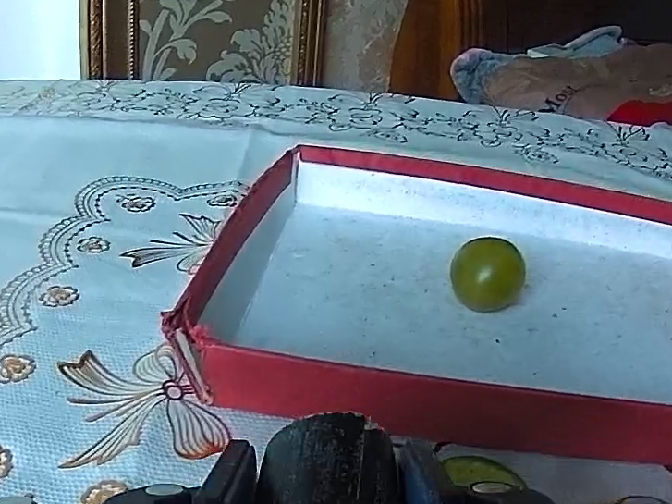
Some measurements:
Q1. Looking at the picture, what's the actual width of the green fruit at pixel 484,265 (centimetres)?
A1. 3.4

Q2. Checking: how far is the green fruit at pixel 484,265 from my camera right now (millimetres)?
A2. 296

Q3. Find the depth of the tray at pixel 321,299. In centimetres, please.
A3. 30.5

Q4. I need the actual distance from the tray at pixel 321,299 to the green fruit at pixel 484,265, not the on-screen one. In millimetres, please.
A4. 73

